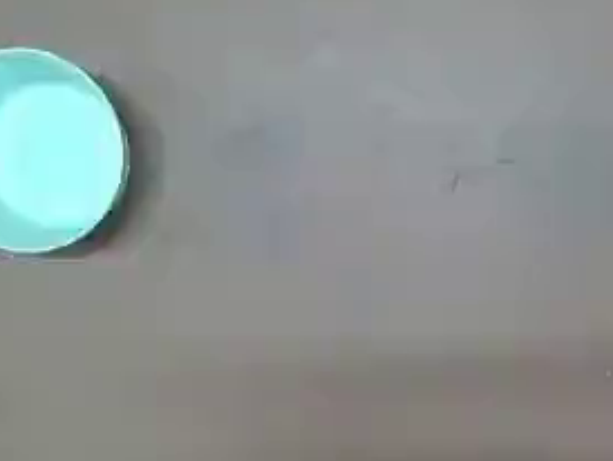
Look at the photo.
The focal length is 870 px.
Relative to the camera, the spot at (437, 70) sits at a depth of 0.551 meters.
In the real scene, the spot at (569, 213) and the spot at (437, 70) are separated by 0.122 meters, point to point.
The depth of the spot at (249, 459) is 0.575 meters.
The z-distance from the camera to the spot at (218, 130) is 0.573 meters.
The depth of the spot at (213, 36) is 0.572 meters.
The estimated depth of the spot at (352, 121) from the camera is 0.560 meters.
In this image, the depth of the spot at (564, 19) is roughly 0.539 meters.
